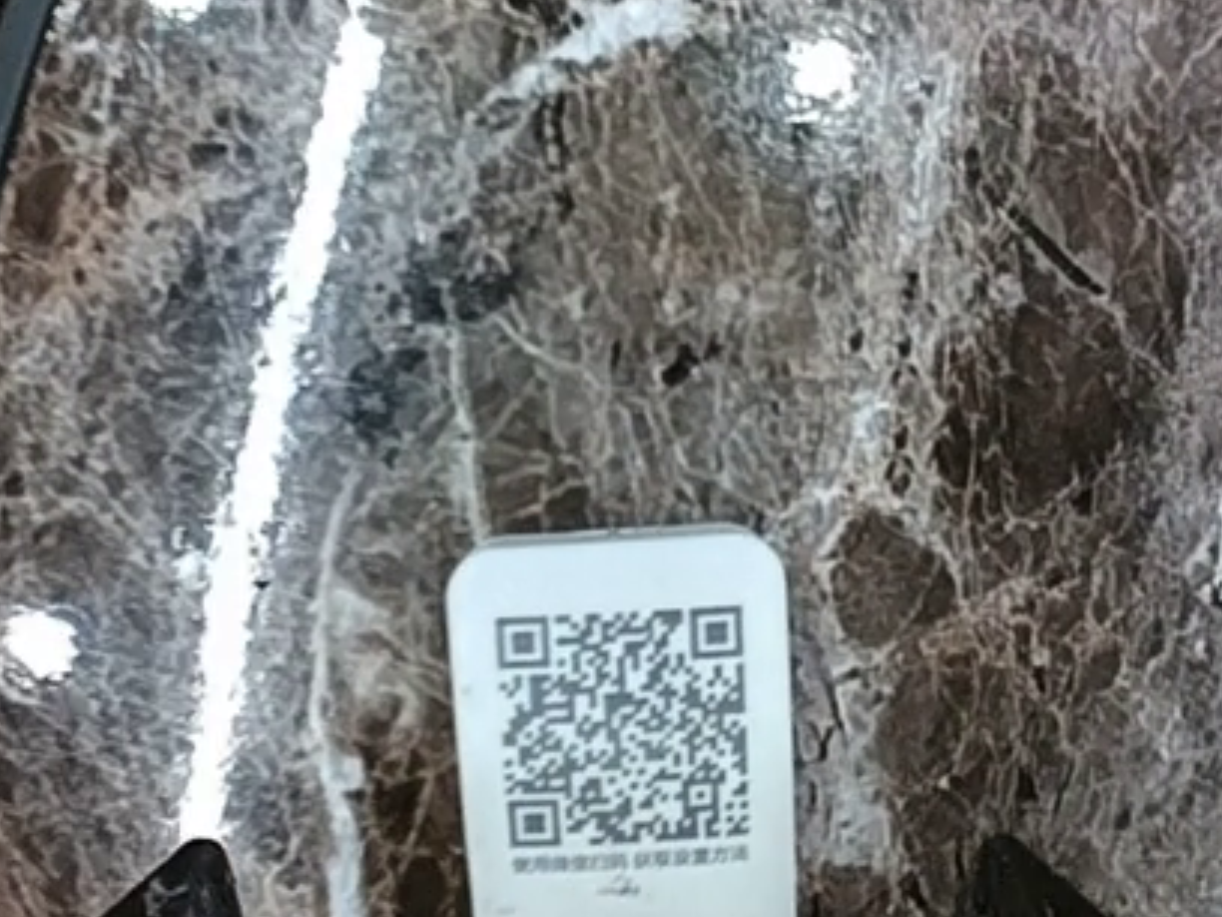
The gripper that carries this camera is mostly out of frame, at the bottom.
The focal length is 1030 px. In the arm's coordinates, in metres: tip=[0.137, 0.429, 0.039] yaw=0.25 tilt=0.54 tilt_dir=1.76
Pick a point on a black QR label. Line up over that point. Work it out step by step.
Black QR label: at (627, 714)
Where the gripper would land: (596, 881)
Error right in the image ≈ 0.003 m
Error up in the image ≈ 0.018 m
Image right, in the arm's axes = (cos(yaw), sin(yaw)) = (cos(0.25), sin(0.25)) = (0.969, 0.247)
Image up, in the arm's axes = (-sin(yaw), cos(yaw)) = (-0.247, 0.969)
Move = error right · image right + error up · image up = 0.003 · (0.969, 0.247) + 0.018 · (-0.247, 0.969) = (-0.002, 0.018) m
Target = tip + move = (0.137, 0.429) + (-0.002, 0.018) = (0.135, 0.447) m
Distance to move = √((-0.002)² + 0.018²) = 0.018 m
Lined up already (within 0.02 m)? 0.018 < 0.02, so yes
